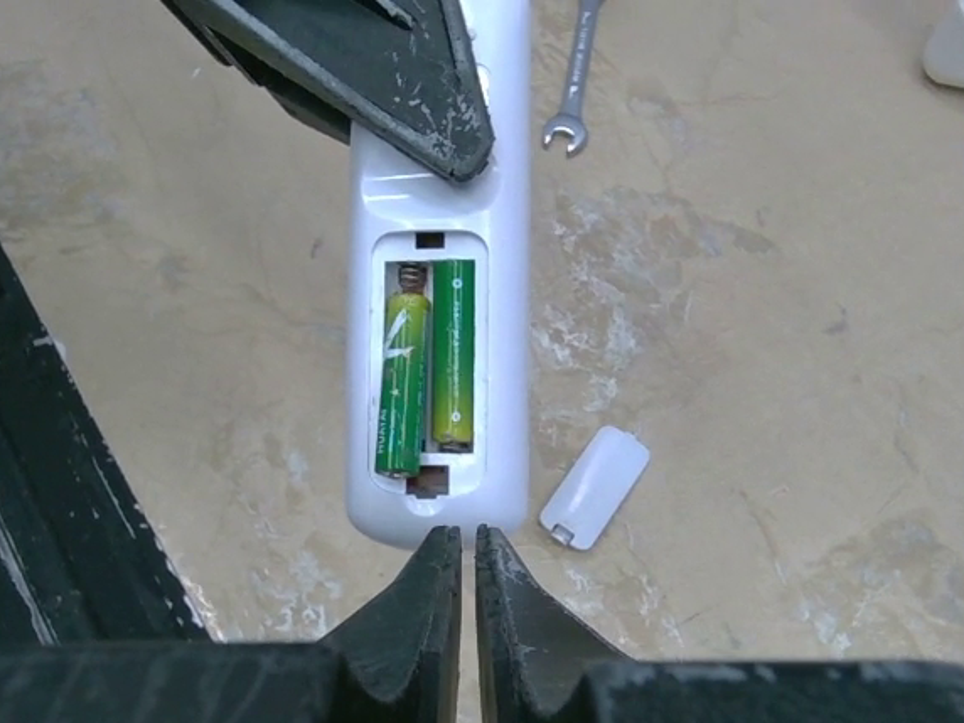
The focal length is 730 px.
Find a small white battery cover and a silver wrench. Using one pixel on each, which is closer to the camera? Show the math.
Small white battery cover: pixel (590, 496), depth ~ 33.6 cm
Silver wrench: pixel (565, 125), depth ~ 40.7 cm
Depths: 33.6 < 40.7
Answer: small white battery cover
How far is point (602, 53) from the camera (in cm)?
42.8
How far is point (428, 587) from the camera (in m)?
0.10
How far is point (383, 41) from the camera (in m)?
0.16
